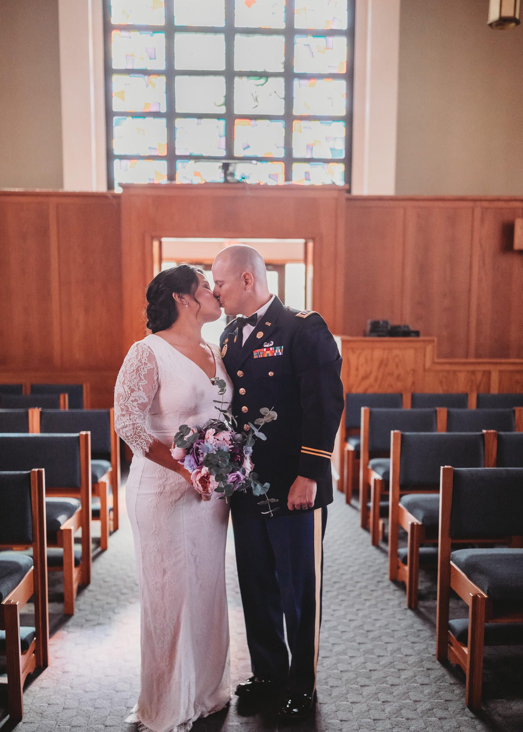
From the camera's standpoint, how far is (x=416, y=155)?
830 centimetres

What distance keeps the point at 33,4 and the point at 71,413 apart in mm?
6972

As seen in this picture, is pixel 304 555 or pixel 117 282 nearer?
pixel 304 555

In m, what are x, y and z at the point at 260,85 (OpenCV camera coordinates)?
(-0.02, -4.33, 8.55)

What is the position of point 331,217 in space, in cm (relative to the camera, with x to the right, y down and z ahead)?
(78, -166, 620)

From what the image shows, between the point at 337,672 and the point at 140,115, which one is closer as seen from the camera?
the point at 337,672

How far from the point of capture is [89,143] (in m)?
7.99

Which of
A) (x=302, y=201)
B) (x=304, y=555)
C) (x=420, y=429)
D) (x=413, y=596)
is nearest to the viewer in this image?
(x=304, y=555)

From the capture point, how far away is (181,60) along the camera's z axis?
8.41m

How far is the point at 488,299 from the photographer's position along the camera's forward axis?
6895mm

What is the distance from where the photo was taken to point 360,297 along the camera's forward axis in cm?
686

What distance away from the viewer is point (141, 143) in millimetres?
8414

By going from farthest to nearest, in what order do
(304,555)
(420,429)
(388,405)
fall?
(388,405)
(420,429)
(304,555)

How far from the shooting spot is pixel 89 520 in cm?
316

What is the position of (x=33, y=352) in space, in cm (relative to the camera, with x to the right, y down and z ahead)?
(-268, -16, 649)

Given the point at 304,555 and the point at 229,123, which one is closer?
the point at 304,555

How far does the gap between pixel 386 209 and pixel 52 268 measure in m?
4.04

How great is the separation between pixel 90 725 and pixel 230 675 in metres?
0.54

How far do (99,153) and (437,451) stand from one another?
7.06 meters

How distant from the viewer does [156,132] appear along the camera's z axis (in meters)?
8.47

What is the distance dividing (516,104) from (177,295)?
27.4 ft

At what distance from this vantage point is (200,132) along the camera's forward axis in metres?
8.50

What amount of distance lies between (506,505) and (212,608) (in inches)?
51.5
